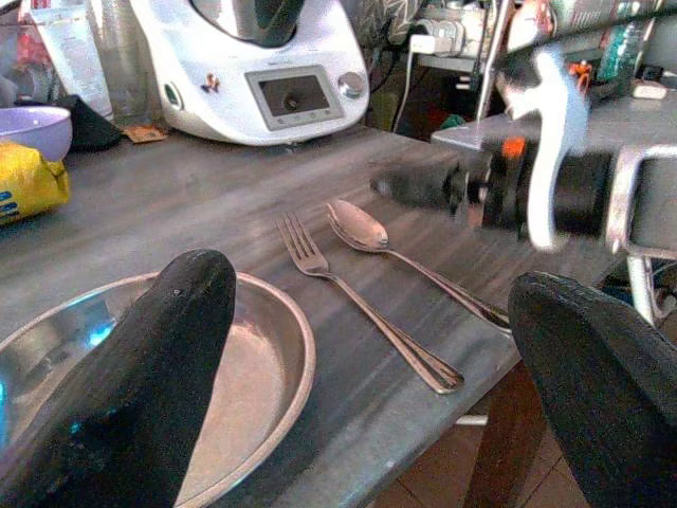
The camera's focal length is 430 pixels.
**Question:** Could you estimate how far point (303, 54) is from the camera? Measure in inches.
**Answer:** 23.2 in or so.

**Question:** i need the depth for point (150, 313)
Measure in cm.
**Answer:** I'd estimate 7.1 cm.

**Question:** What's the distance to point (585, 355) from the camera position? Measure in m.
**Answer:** Looks like 0.074 m.

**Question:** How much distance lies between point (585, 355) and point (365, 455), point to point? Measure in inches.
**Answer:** The distance is about 5.8 in.

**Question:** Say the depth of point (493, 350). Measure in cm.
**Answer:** The camera is 25.0 cm from point (493, 350).

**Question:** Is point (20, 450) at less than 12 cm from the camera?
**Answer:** Yes.

